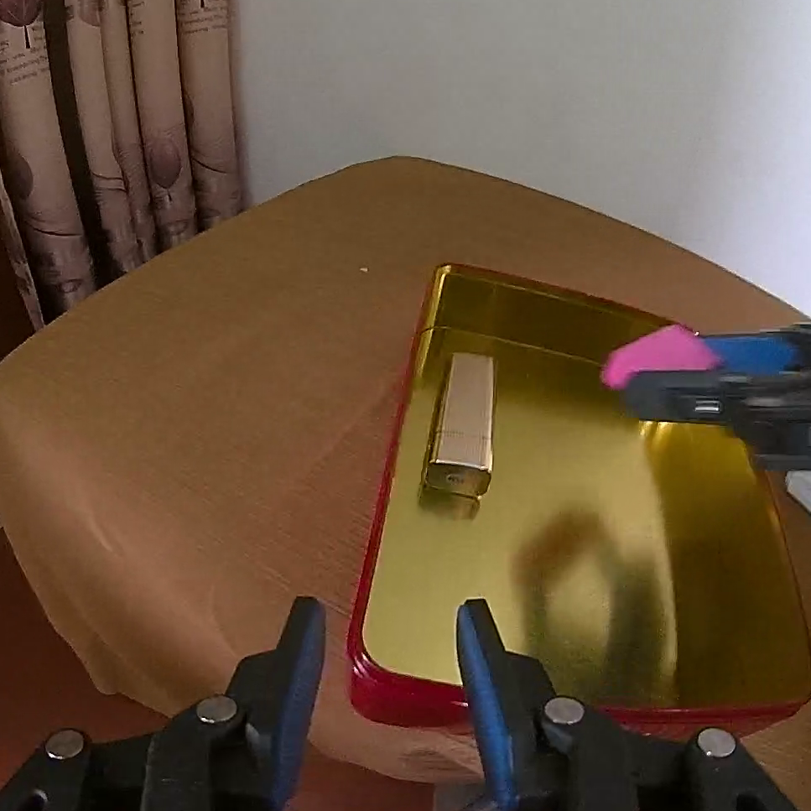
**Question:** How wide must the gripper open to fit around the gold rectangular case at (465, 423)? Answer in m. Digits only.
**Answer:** 0.029

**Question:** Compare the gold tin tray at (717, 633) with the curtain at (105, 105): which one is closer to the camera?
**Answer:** gold tin tray

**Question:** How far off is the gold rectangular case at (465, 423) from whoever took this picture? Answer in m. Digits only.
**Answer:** 0.257

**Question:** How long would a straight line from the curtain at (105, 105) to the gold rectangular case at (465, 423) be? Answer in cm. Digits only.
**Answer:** 74.4

